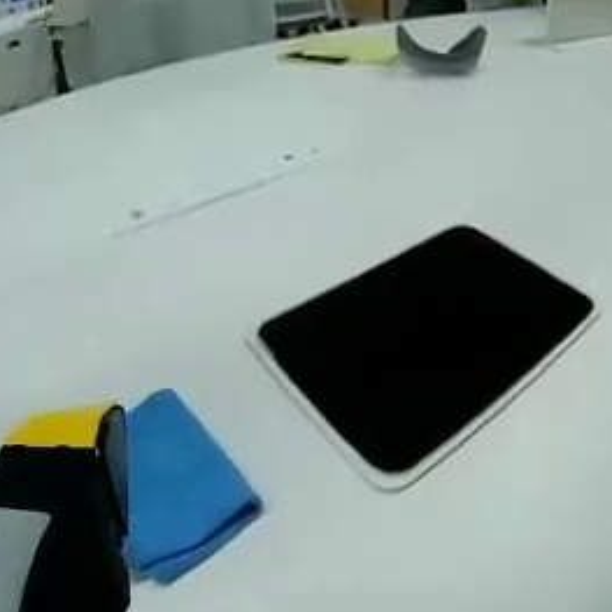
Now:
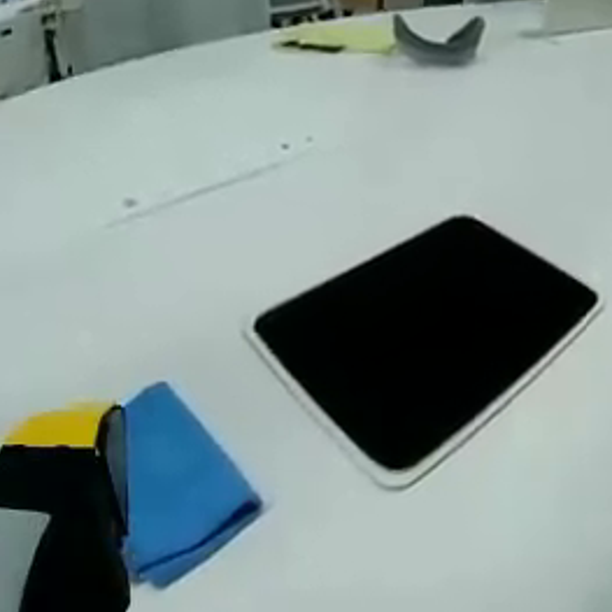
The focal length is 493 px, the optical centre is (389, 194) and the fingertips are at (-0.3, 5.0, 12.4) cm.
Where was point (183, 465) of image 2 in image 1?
[185, 466]
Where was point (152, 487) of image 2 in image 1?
[154, 487]
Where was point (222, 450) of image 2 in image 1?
[224, 452]
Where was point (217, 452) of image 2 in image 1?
[219, 454]
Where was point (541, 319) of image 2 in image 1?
[538, 327]
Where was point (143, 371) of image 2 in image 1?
[147, 375]
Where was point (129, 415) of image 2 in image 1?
[130, 416]
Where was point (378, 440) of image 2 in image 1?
[375, 444]
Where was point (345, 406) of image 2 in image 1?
[344, 411]
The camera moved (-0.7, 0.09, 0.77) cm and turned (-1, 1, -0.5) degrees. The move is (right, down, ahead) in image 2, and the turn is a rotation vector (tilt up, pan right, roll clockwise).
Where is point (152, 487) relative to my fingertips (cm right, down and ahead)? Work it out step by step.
Match in image 1: (154, 487)
Lens distortion: too large to triangulate
Depth by eye ~ 20.8 cm
Right of the camera ~ -12.7 cm
Down from the camera ~ 15.7 cm
Offset = (right, down, depth) - fingertips = (-12.7, 15.7, 20.8) - (-0.3, 5.0, 12.4) = (-12.4, 10.7, 8.4) cm
If I closed now, would that point be between the fingertips? no
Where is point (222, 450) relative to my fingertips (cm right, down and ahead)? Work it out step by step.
Match in image 1: (224, 452)
Lens distortion: too large to triangulate
Depth by eye ~ 23.7 cm
Right of the camera ~ -9.3 cm
Down from the camera ~ 14.2 cm
Offset = (right, down, depth) - fingertips = (-9.3, 14.2, 23.7) - (-0.3, 5.0, 12.4) = (-9.0, 9.2, 11.3) cm
If I closed now, would that point be between the fingertips? no
